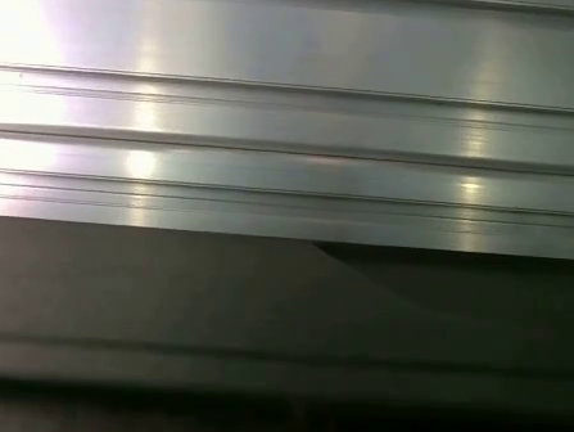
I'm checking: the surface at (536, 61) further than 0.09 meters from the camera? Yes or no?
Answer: Yes
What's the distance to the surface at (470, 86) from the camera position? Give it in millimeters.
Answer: About 202 millimeters
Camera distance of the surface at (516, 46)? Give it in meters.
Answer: About 0.198 meters
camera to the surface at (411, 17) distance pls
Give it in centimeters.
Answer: About 19.4 centimeters
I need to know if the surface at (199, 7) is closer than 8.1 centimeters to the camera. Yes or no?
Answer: No
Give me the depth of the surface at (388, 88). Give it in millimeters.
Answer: About 201 millimeters
